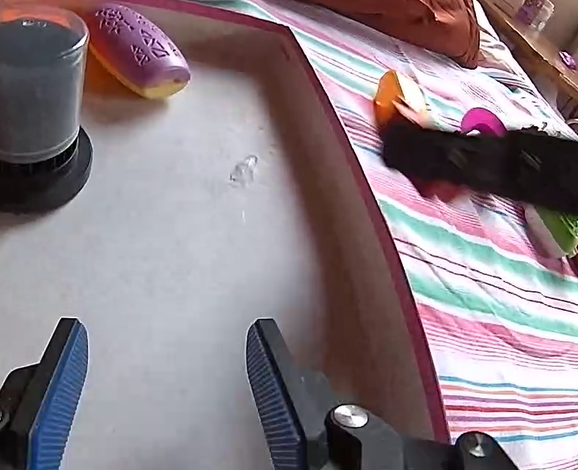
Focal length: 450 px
Guess how far the pink-rimmed tray at [274, 235] is from the lens. Answer: About 19.7 cm
How far does the camera sit from the surface at [408, 212]? Answer: About 26.4 cm
What distance is the surface at [108, 410] from the camera at? Answer: About 12.4 cm
For the surface at [296, 124] and the surface at [494, 240], whose distance to the camera is larger? Answer: The surface at [494, 240]
Estimate the camera's range to the surface at [427, 4]. Answer: About 47.9 cm
Find the distance between the pink-rimmed tray at [274, 235] and the surface at [296, 124]. Answer: About 8.0 cm
The surface at [20, 31] is how far from the camera? Answer: About 11.4 cm
